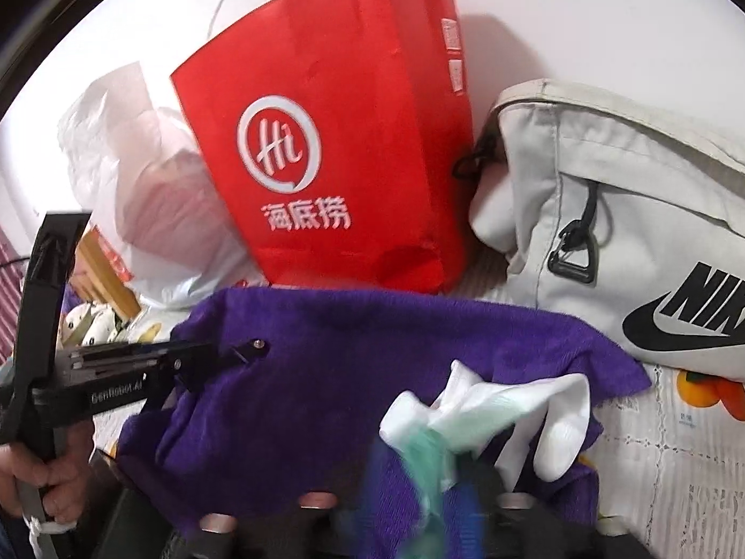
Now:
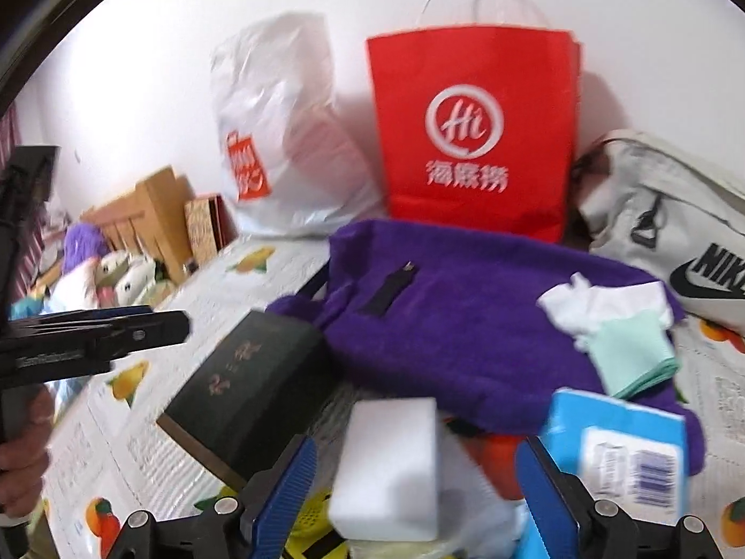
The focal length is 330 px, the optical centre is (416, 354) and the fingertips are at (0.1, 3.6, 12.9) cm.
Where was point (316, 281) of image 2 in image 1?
[160, 390]
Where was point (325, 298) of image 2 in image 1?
[174, 406]
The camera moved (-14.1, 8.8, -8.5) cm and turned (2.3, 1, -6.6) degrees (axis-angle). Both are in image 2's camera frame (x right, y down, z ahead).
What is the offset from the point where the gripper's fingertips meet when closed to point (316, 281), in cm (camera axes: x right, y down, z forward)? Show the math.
Match in image 1: (160, 390)
Lens distortion: too large to triangulate
Depth by eye ≈ 31.4 cm
Right of the camera ≈ -10.0 cm
Down from the camera ≈ -7.3 cm
From the fingertips = (right, down, depth) − fingertips = (-10.0, -7.3, 31.4) − (0.1, 3.6, 12.9) = (-10.1, -10.9, 18.5) cm
If I closed now, would that point be between the fingertips? no
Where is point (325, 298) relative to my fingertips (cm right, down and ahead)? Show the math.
Match in image 1: (174, 406)
Lens distortion: too large to triangulate
Depth by eye ≈ 32.1 cm
Right of the camera ≈ -9.2 cm
Down from the camera ≈ -5.6 cm
From the fingertips = (right, down, depth) − fingertips = (-9.2, -5.6, 32.1) − (0.1, 3.6, 12.9) = (-9.3, -9.2, 19.2) cm
If I closed now, would that point be between the fingertips? no
